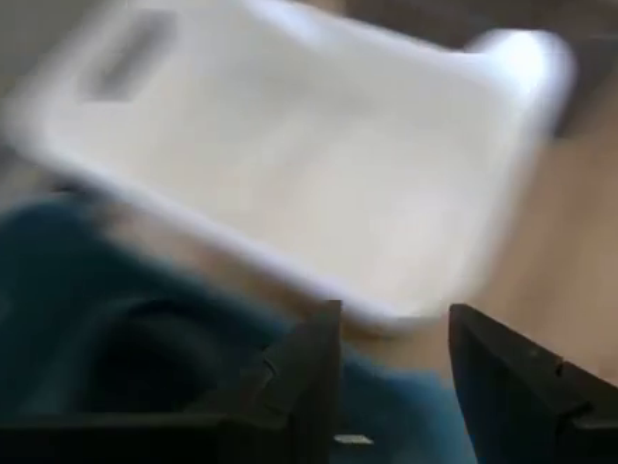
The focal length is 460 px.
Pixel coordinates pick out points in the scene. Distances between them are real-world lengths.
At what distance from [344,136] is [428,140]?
0.163 ft

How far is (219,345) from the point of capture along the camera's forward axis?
217mm

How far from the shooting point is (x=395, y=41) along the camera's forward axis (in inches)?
10.85

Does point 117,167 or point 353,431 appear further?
point 117,167

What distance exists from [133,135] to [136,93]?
0.022 m

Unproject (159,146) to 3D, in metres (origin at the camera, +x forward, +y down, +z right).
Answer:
(0.269, -0.048, -0.084)

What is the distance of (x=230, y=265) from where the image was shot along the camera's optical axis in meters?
0.246

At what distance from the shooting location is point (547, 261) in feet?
0.735

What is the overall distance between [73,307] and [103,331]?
1.7cm

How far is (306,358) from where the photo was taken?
7.6cm

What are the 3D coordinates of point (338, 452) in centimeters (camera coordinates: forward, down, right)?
(19.4, 9.6, 1.3)

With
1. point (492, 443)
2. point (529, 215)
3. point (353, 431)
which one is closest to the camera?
point (492, 443)

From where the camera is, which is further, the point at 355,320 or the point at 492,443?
the point at 355,320

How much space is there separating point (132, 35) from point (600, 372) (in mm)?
288

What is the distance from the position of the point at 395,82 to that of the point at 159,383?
215mm

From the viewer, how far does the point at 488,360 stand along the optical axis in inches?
3.08

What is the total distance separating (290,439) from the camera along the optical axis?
60 mm

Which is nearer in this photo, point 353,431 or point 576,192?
point 353,431

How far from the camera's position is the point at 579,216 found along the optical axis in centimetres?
23.1

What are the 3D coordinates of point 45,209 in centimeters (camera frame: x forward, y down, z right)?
(18.6, -0.8, -10.1)

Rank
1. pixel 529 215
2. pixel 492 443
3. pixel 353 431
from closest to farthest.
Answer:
1. pixel 492 443
2. pixel 353 431
3. pixel 529 215

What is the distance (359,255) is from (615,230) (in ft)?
0.452

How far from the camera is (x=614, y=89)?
260 millimetres
